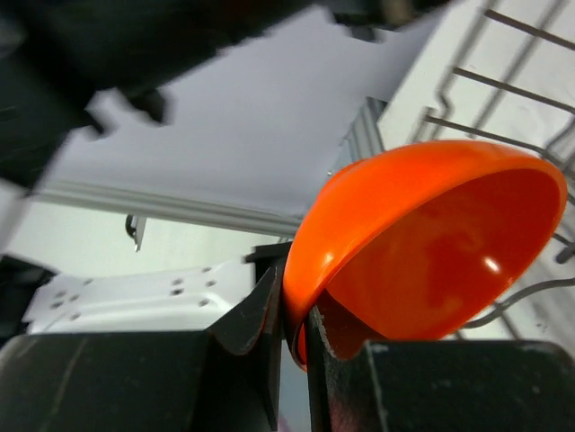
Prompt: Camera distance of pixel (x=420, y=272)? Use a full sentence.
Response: Pixel (x=420, y=272) appears at a camera distance of 16.9 cm.

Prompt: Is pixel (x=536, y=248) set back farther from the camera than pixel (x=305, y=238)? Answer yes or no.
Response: yes

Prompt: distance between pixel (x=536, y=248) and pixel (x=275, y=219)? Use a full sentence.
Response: The distance from pixel (x=536, y=248) to pixel (x=275, y=219) is 55.4 cm.

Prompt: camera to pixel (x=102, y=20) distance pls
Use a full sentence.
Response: The scene depth at pixel (x=102, y=20) is 13.2 cm.

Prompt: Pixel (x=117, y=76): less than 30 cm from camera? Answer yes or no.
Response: yes

